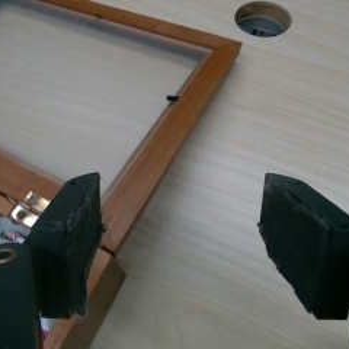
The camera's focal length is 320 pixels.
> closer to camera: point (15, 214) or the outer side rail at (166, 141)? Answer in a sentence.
Looking at point (15, 214) and the outer side rail at (166, 141), the camera sits closer to point (15, 214).
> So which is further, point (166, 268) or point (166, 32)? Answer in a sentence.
Depth comparison of point (166, 268) and point (166, 32): the farther is point (166, 32).
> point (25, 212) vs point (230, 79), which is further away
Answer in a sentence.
Of point (25, 212) and point (230, 79), the one farther from the camera is point (230, 79).
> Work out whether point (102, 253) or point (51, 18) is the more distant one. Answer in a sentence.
Ranking point (102, 253) and point (51, 18) by depth, the farther comes out as point (51, 18).
